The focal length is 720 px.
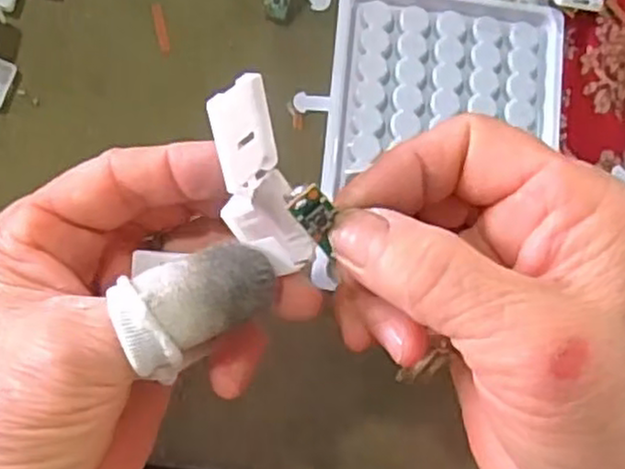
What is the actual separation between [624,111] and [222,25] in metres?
0.175

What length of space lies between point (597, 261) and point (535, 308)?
0.024 m

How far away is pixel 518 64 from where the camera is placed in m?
0.303

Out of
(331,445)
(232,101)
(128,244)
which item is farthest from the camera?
(331,445)

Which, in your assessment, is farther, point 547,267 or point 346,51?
point 346,51

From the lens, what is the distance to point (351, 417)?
0.966 feet

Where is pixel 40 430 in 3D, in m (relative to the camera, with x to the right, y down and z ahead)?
(-0.069, 0.050, 0.183)

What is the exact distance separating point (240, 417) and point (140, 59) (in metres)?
0.153

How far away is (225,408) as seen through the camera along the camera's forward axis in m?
0.289

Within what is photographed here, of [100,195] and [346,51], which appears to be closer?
[100,195]

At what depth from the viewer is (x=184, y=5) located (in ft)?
0.996

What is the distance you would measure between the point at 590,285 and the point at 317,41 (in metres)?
0.181

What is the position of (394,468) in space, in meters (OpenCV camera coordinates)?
(0.033, 0.093, 0.292)

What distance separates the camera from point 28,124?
29.2cm

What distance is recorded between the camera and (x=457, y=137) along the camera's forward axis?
0.192 meters

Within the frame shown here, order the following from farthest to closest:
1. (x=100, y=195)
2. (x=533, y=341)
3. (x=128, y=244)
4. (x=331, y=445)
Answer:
1. (x=331, y=445)
2. (x=128, y=244)
3. (x=100, y=195)
4. (x=533, y=341)

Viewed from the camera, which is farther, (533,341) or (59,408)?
(59,408)

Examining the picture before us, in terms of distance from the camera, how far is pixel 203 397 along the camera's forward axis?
28.9cm

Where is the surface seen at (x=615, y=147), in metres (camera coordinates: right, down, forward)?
(0.128, -0.037, 0.307)

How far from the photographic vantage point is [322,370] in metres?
0.296

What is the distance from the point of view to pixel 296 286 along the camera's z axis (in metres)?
0.202

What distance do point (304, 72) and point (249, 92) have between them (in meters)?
0.129
